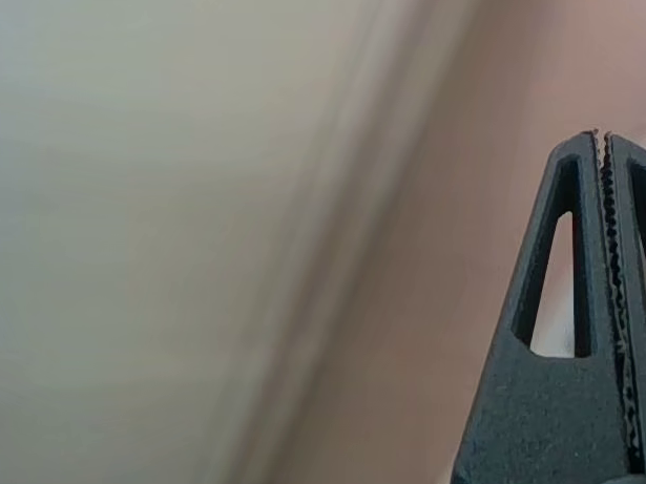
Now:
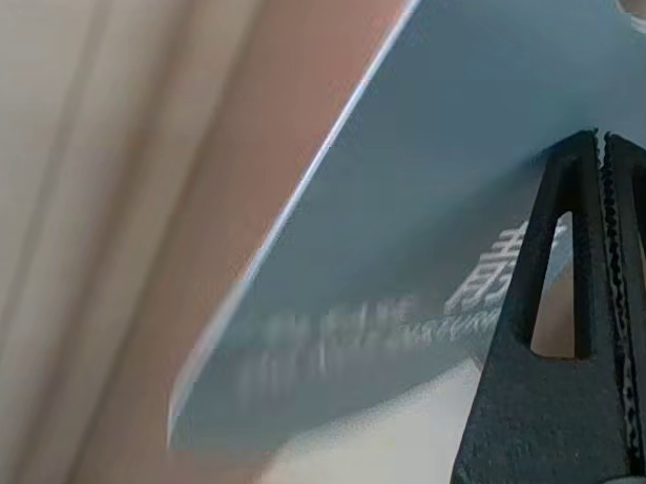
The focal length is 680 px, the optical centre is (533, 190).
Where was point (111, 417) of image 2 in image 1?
[302, 438]
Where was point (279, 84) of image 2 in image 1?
[446, 175]
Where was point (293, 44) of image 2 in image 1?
[457, 145]
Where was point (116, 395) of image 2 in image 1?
[306, 419]
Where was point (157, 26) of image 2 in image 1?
[359, 137]
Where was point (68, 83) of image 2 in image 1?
[300, 182]
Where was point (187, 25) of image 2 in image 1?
[377, 132]
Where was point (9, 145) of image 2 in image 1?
[259, 228]
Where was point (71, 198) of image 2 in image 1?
[293, 265]
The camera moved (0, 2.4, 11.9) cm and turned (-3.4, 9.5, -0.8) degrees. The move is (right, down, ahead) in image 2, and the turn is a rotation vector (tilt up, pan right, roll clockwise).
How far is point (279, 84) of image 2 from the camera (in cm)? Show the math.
In image 1: (446, 175)
Lens distortion: small
With the camera's turn undone = (446, 175) rotated by (3.4, -9.5, 0.8) degrees = (328, 131)
Disparity in x = 328 - 279 = 49 px
Pixels from centre = 328 - 533 = -205 px
Depth = (focal length · move right - pixels from centre · move ahead) / disparity = (680 · 0 - (-205) · 11.9) / 49 = (0 - (-2439.5)) / 49 = 2439.5 / 49 = 49.8 cm
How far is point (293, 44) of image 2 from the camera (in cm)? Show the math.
In image 1: (457, 145)
Lens distortion: small
With the camera's turn undone = (457, 145) rotated by (3.4, -9.5, 0.8) degrees = (340, 100)
Disparity in y = 100 - 44 = 56 px
Pixels from centre = 100 - 190 = -90 px
Depth = (focal length · move down - pixels from centre · move ahead) / disparity = (680 · 2.4 - (-90) · 11.9) / 56 = (1632 - (-1071)) / 56 = 2703 / 56 = 48.3 cm
